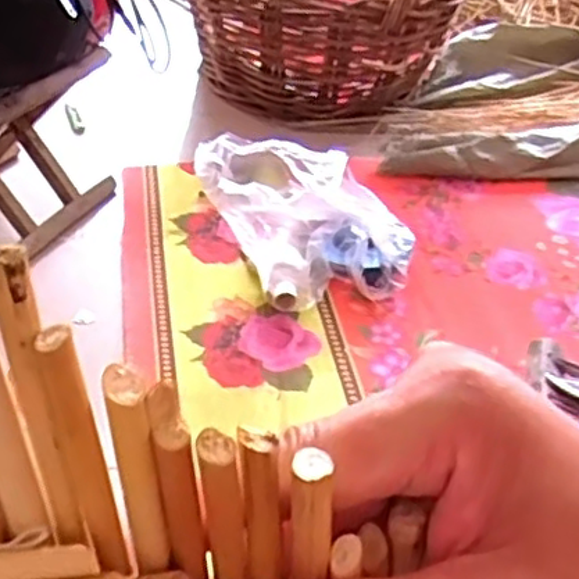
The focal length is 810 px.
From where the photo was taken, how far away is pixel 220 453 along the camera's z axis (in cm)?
17.3

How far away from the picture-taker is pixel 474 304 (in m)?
1.153

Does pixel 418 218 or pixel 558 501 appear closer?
pixel 558 501

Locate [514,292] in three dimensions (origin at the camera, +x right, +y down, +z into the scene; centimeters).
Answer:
(31.1, 0.2, 118.0)

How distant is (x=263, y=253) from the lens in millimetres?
1090

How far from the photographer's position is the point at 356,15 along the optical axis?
1296mm

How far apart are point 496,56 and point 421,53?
24.8cm

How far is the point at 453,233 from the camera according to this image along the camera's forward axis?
1.243 metres

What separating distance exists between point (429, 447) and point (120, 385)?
0.246ft

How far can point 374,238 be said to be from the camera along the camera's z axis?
1.116m

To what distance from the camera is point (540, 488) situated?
0.194m

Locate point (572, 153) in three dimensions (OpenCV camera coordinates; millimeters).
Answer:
(470, -230, 1404)

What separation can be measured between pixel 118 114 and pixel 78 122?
0.081 metres

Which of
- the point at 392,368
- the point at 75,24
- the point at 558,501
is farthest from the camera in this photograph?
the point at 392,368

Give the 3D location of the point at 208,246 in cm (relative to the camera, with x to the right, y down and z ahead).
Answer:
(-11.8, -6.3, 117.6)

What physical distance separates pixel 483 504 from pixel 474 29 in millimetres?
1591

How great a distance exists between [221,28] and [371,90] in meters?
0.283

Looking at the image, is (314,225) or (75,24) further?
(314,225)

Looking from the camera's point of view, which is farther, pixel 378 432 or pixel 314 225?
pixel 314 225

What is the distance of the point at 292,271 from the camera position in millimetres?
1086

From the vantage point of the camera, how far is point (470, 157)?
1.350 metres

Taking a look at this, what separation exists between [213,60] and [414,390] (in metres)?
1.359

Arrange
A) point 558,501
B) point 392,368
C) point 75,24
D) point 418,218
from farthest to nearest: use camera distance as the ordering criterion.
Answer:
point 418,218 > point 392,368 > point 75,24 > point 558,501
